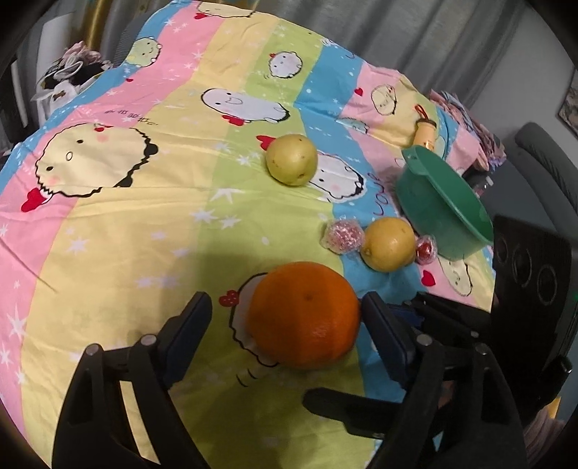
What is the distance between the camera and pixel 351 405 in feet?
0.227

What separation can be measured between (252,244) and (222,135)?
166 mm

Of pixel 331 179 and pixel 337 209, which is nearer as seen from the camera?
pixel 337 209

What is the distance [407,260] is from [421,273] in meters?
0.068

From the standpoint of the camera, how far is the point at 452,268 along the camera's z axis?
269mm

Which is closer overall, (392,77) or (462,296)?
(462,296)

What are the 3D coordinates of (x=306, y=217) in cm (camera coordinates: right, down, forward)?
(1.5, -1.7, 20.7)

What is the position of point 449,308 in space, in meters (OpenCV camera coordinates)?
(0.125, 0.057, 0.133)

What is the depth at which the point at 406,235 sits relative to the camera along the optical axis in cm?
18.0

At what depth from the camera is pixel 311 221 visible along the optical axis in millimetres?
207

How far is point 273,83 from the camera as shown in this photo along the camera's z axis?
0.418 meters

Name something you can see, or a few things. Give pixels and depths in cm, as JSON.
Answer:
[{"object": "green plastic bowl", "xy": [426, 209], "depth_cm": 24.7}, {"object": "large orange", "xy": [303, 314], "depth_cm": 9.9}, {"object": "cartoon-print tablecloth", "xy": [144, 252], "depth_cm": 12.9}, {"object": "small bottle", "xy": [425, 131], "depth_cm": 49.6}, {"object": "green pear-like fruit", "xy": [291, 159], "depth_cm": 20.6}, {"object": "yellow citrus", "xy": [388, 243], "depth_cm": 17.7}]

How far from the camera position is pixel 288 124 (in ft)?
1.126

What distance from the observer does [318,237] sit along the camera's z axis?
19.9 cm

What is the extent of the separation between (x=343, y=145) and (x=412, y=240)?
25.2cm

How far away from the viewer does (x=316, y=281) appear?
111 mm

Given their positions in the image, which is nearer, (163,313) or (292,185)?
(163,313)

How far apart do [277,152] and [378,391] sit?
227mm
